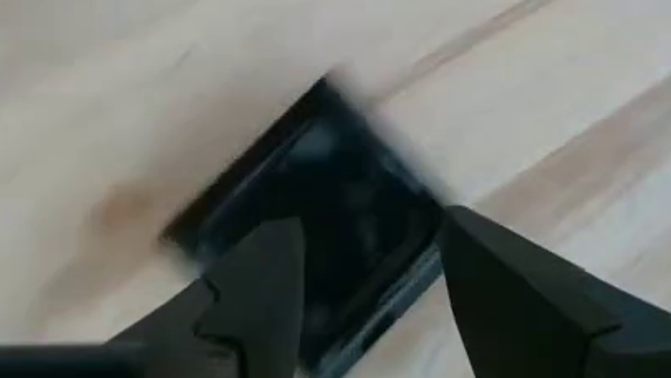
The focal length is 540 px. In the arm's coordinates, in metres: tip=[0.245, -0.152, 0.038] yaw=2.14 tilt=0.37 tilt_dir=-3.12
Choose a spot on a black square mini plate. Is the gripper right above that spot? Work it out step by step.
Black square mini plate: pixel (338, 186)
Spot straight below the gripper: (336, 203)
Error right in the image ≈ 0.000 m
Error up in the image ≈ 0.004 m
Image right, in the arm's axes = (cos(yaw), sin(yaw)) = (cos(2.14), sin(2.14)) = (-0.539, 0.842)
Image up, in the arm's axes = (-sin(yaw), cos(yaw)) = (-0.842, -0.539)
Move = error right · image right + error up · image up = 0.000 · (-0.539, 0.842) + 0.004 · (-0.842, -0.539) = (-0.003, -0.002) m
New position = tip + move = (0.245, -0.152) + (-0.003, -0.002) = (0.242, -0.154) m
Length of the move = √((-0.003)² + (-0.002)²) = 0.004 m
Lined up (within 0.02 m)? 0.004 < 0.02, so yes
